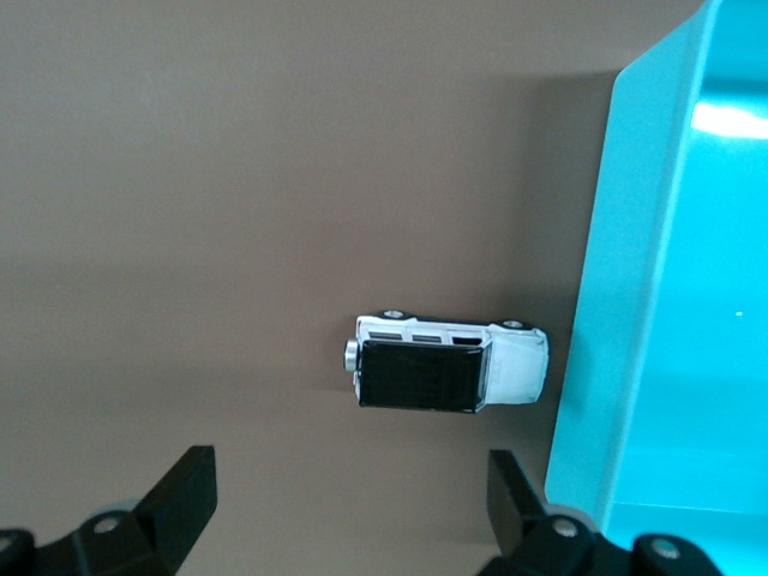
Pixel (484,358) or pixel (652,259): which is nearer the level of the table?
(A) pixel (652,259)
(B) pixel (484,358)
B
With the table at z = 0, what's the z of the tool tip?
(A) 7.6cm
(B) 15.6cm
B
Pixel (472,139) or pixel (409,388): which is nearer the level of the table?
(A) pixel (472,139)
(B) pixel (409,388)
A
